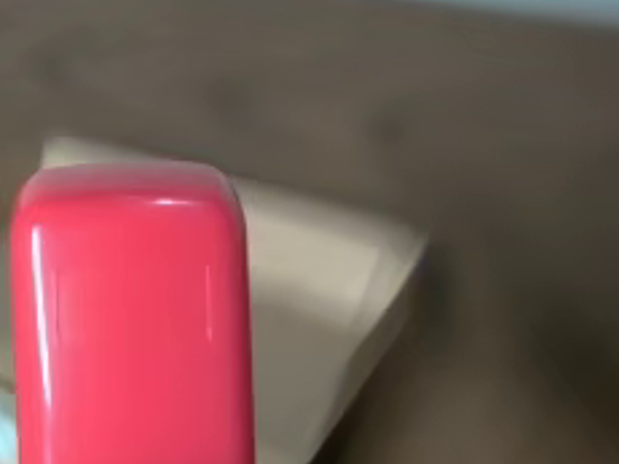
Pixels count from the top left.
Let me know the depth of pixel (180,89). Answer: approx. 19.3 in
If I'm looking through this camera, how far away is pixel (534,307)? Answer: approx. 16.0 in
the depth at pixel (430,341)? Answer: approx. 15.8 in
Between pixel (430,341) and pixel (274,71), how far is it? Answer: approx. 7.1 in
What's the camera depth reading for pixel (127,135)? Answer: approx. 18.8 in
For this image, determine the depth of pixel (550,38). Answer: approx. 19.2 in
